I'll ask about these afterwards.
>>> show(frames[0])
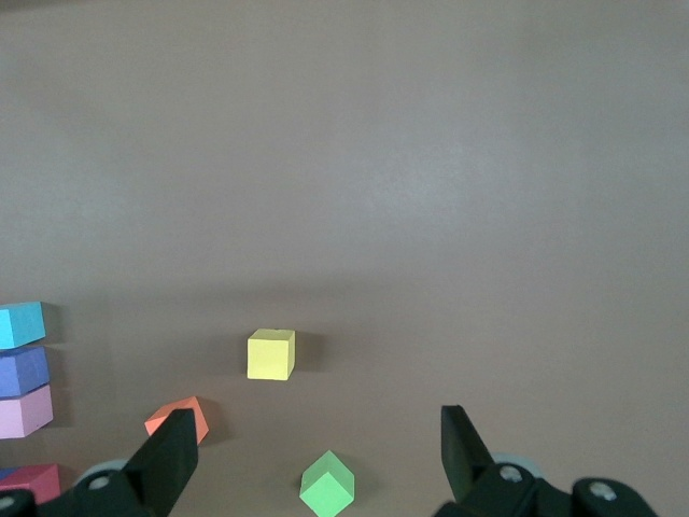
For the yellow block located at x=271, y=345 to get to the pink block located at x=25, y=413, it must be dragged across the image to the left.
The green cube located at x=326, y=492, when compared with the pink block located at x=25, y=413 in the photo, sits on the right.
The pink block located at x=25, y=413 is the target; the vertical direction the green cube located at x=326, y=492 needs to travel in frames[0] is up.
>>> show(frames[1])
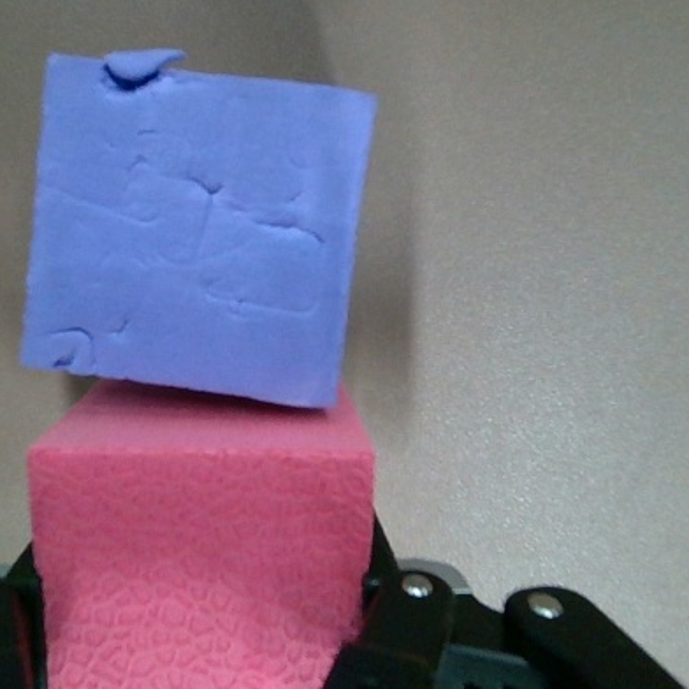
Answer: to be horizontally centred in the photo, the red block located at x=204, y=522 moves right.
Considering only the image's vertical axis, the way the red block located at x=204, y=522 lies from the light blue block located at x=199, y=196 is down.
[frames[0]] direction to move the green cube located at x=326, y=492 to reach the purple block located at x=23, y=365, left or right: left
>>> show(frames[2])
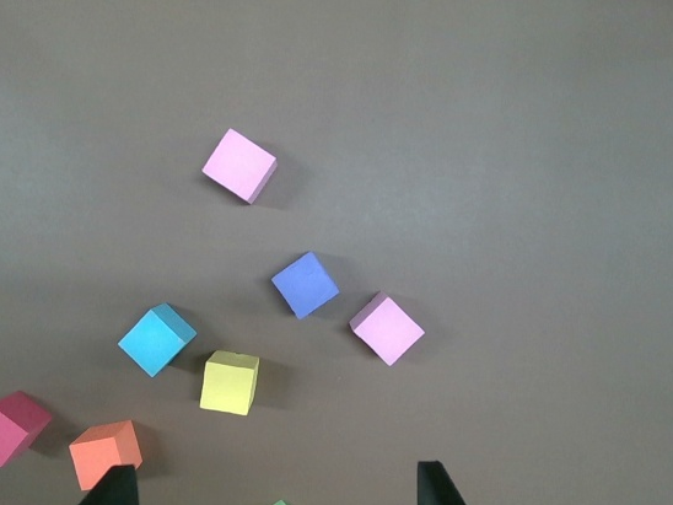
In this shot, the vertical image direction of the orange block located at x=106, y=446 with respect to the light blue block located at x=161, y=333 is down.
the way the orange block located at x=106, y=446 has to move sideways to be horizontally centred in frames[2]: right.
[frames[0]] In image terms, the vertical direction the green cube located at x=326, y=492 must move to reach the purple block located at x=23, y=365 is up.
